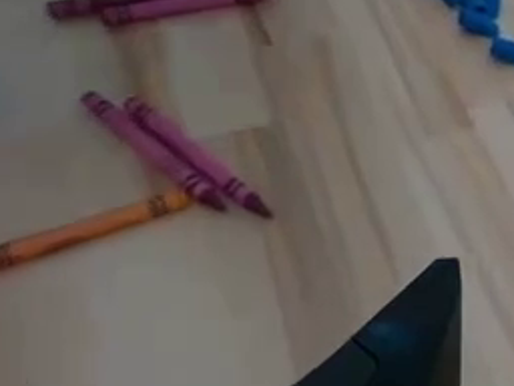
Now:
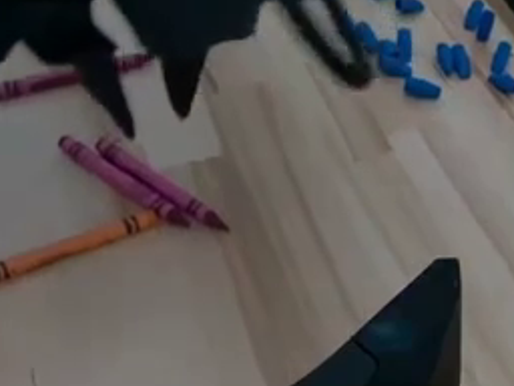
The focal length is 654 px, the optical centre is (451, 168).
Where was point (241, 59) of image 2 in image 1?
[299, 5]
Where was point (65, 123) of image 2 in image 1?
[91, 76]
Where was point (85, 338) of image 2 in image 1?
[95, 345]
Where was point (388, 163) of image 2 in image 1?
[467, 143]
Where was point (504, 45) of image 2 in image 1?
out of view
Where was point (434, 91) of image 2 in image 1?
out of view
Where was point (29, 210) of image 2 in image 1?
[42, 180]
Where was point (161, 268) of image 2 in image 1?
[191, 261]
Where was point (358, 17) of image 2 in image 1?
out of view
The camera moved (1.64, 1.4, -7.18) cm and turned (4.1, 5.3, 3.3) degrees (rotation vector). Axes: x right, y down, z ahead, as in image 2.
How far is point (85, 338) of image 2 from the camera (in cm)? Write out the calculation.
Same point in image 1: (95, 345)
Lens distortion: small
Without the rotation = (95, 345) rotated by (-4.1, -5.3, -3.3) degrees = (15, 432)
Disparity in y = 432 - 338 = 94 px
Pixels from centre = 432 - 168 = 264 px
Depth = (focal length * move down - pixels from centre * move ahead) / disparity = (654 * 1.4 - 264 * (-7.18)) / 94 = (915.6 - (-1895.52)) / 94 = 2811.12 / 94 = 29.9 cm
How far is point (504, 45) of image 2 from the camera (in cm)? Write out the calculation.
Same point in image 1: out of view, so can't triangulate
Depth ~ 48.5 cm
